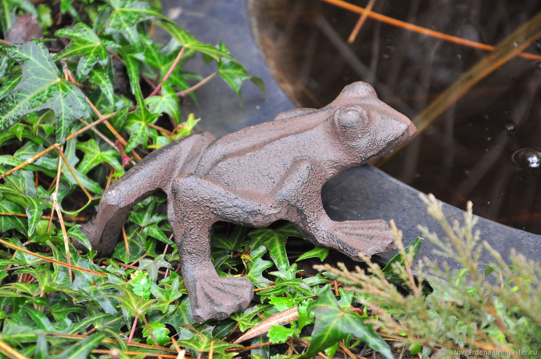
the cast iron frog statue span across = 0.098 meters.
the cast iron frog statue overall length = 0.200 meters.
